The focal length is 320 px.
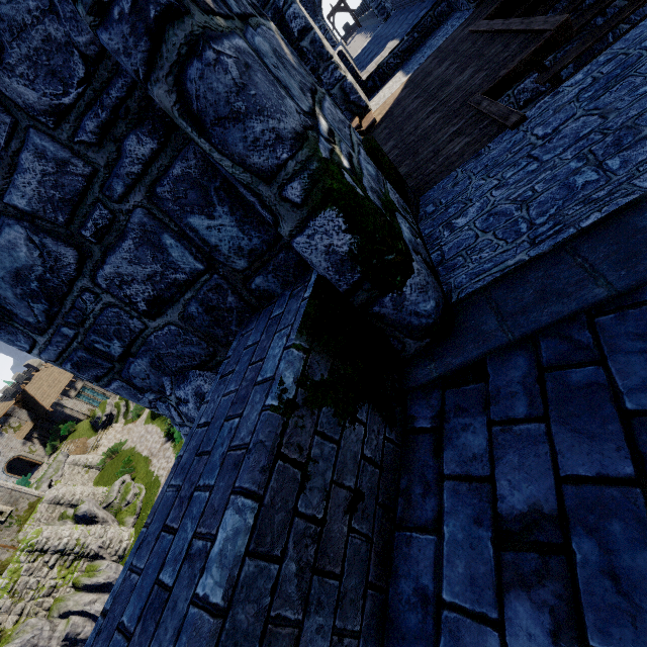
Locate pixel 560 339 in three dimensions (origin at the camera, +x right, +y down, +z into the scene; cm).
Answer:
(134, 9, 183)

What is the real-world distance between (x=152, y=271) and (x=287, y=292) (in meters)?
1.02

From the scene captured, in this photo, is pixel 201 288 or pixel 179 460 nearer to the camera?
pixel 179 460

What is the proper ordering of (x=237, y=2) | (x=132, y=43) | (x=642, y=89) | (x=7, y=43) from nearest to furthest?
(x=132, y=43) < (x=7, y=43) < (x=237, y=2) < (x=642, y=89)

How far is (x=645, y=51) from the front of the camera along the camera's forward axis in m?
2.60

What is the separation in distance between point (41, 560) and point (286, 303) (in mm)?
25148

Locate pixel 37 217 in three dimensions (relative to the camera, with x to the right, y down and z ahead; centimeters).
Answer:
(-190, -70, 215)

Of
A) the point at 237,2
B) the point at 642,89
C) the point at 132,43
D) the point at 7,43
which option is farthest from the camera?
the point at 642,89

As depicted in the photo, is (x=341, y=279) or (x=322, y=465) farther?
(x=341, y=279)

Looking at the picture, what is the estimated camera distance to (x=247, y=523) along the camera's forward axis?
1.32m

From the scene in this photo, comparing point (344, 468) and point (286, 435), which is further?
point (344, 468)

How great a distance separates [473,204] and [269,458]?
286 centimetres

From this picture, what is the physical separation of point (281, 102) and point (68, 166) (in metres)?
1.33

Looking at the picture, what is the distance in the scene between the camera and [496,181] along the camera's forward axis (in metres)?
2.99

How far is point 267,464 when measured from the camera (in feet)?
4.80

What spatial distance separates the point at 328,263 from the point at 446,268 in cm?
125

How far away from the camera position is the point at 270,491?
143 cm

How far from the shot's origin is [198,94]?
149 cm

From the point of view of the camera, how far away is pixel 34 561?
17469mm

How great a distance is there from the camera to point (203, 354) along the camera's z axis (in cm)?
301

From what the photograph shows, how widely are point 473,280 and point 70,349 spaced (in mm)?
3606

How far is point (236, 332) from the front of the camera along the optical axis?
9.17 feet

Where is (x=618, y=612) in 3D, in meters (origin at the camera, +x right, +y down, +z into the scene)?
(1.04, 1.02, 1.14)
